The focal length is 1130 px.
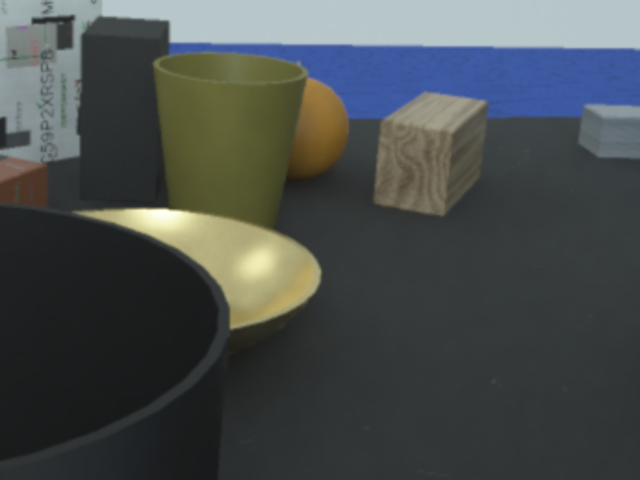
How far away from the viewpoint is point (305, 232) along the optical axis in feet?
2.10

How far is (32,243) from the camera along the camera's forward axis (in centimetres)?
35.8

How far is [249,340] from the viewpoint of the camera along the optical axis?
0.45 metres

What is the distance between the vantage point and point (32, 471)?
21.8cm

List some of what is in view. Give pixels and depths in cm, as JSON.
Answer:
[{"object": "cup", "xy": [229, 130], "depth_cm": 58.8}, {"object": "block", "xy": [626, 132], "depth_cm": 84.2}, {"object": "box", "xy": [121, 110], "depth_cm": 64.8}]

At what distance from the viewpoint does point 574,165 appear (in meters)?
0.82

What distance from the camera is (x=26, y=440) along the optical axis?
0.38m

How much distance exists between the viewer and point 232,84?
576 millimetres

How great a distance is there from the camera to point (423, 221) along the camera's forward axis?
0.68 m
